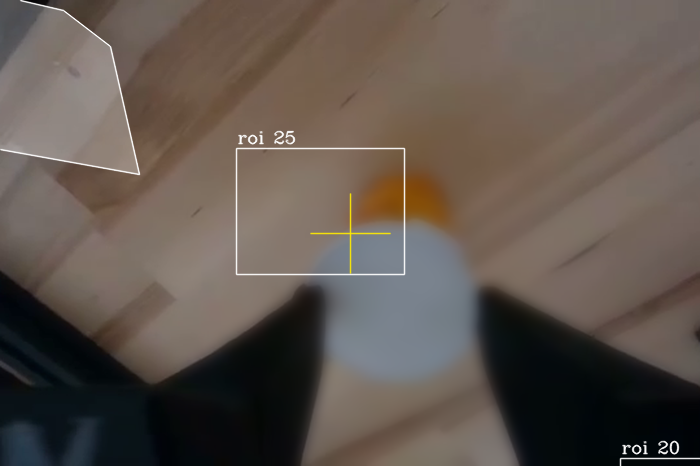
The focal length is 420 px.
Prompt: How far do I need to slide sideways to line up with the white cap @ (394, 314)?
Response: left 0.004 meters

